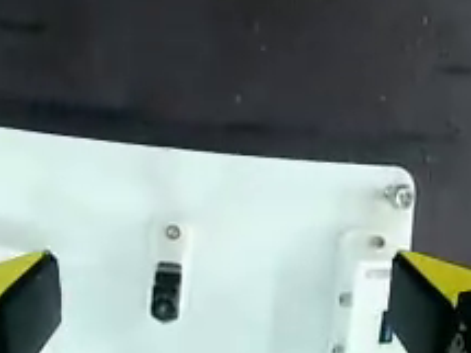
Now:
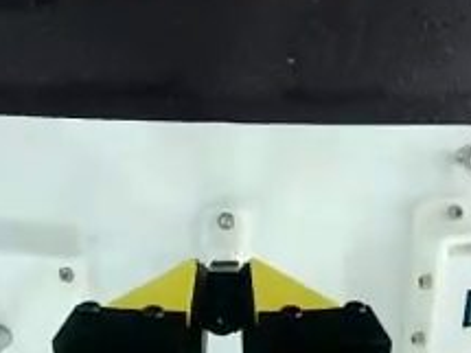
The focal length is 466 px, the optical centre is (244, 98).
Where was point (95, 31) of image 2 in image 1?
[72, 58]
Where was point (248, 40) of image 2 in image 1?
[204, 78]
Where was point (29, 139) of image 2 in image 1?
[7, 147]
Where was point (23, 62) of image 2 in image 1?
[6, 79]
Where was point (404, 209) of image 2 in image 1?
[331, 235]
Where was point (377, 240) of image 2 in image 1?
[306, 260]
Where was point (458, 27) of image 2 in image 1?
[395, 78]
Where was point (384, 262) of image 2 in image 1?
[311, 280]
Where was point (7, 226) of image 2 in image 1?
out of view
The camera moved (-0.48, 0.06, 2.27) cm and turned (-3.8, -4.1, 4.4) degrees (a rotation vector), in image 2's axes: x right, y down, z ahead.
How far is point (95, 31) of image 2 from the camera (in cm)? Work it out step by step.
Same point in image 1: (72, 58)
Lens distortion: too large to triangulate
Depth ≈ 15.2 cm
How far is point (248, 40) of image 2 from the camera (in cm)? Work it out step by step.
Same point in image 1: (204, 78)
Lens distortion: small
With the camera's turn undone = (204, 78) rotated by (3.8, 4.1, -4.4) degrees = (235, 49)
Parallax in x = 235 − 248 = -13 px
Pixels from centre = 235 − 244 = -9 px
Depth = (focal length × move right − pixels from centre × move ahead) ÷ parallax = (466 × (-0.48) − (-9) × 2.27) ÷ (-13) = (-223.68 − (-20.43)) ÷ (-13) = -203.25 ÷ (-13) = 15.6 cm
